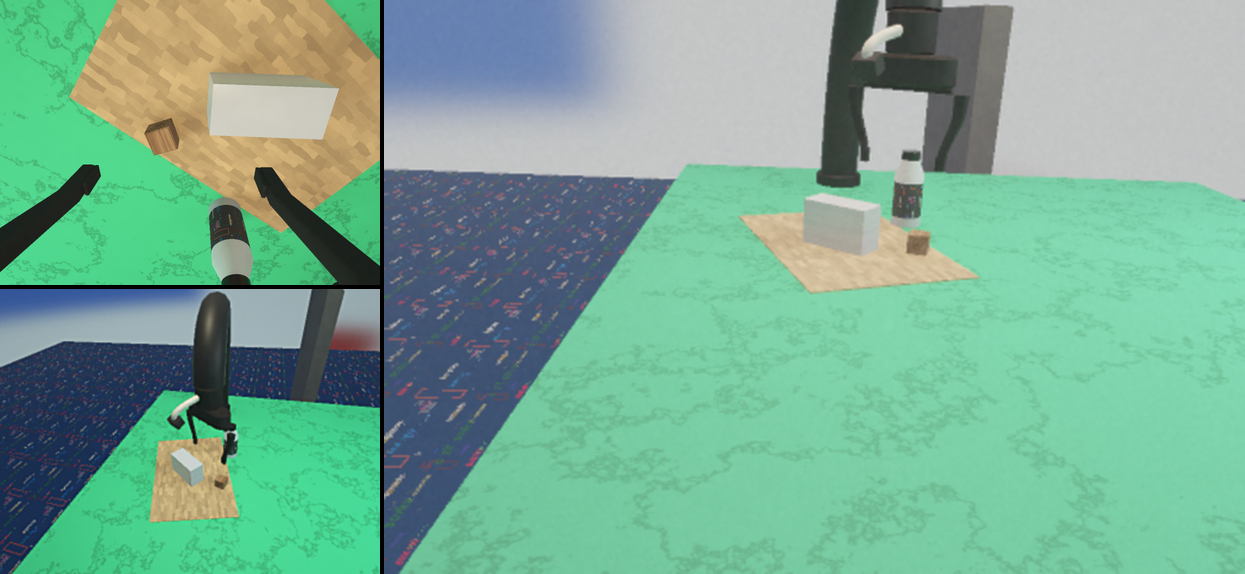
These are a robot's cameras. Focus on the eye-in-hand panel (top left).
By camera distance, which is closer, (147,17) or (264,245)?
(147,17)

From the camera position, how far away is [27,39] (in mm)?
227

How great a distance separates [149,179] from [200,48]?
0.179 meters

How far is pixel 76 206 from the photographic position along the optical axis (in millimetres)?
328

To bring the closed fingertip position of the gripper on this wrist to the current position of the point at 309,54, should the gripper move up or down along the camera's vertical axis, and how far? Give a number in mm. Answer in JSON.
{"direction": "up", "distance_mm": 109}

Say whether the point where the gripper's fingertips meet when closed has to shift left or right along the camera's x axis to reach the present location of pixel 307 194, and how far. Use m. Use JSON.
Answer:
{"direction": "right", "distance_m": 0.173}

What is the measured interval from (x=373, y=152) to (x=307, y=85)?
0.550ft

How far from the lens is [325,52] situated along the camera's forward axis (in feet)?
0.727

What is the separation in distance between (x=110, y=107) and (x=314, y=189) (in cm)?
28.8

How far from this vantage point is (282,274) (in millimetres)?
382

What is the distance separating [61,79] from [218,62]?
0.577 feet

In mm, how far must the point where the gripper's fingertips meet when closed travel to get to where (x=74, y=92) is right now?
179

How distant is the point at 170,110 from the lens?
0.254 m

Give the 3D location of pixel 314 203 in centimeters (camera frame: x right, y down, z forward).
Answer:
(17.6, 8.6, 30.8)

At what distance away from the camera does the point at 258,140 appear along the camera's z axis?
267 millimetres

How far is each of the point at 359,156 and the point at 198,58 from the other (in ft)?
0.771

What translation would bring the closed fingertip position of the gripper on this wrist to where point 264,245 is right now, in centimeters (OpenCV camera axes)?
(13.0, 14.8, 20.8)

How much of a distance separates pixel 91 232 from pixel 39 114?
20.2 cm

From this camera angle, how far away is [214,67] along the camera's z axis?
9.11 inches

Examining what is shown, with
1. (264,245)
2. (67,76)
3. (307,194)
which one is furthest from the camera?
(264,245)

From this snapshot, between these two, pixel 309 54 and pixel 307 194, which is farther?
pixel 307 194

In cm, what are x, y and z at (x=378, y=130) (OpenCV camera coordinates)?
(22.4, -1.4, 25.7)

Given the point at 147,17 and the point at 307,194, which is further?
the point at 307,194

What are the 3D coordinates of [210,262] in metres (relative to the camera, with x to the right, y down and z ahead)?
(0.034, 0.208, 0.375)

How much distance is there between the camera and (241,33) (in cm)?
21.6

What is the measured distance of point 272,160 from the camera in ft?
0.916

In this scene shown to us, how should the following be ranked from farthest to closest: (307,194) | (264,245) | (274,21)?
(264,245) > (307,194) > (274,21)
